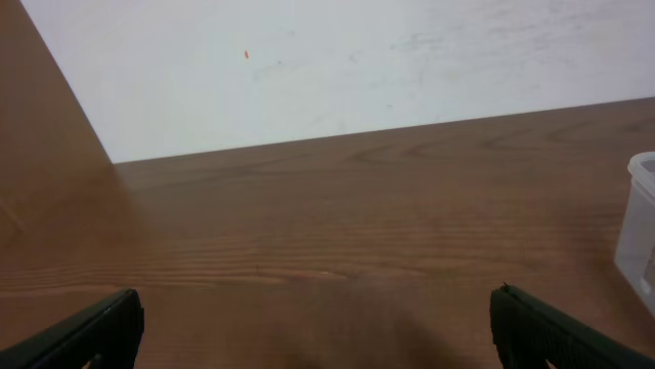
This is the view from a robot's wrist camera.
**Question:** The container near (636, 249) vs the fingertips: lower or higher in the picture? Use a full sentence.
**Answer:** The container near (636, 249) is higher in the picture.

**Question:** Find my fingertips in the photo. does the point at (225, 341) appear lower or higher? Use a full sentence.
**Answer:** The point at (225, 341) is lower in the photo.

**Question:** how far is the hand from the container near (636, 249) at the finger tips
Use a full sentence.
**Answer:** The separation between the fingertips and the container measures 28.2 centimetres.

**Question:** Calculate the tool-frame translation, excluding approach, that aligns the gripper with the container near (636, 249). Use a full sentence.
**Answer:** In the gripper frame, pointing the fingers straight at the container near (636, 249) calls for a shift of 23.4 centimetres right and 8.2 centimetres down.

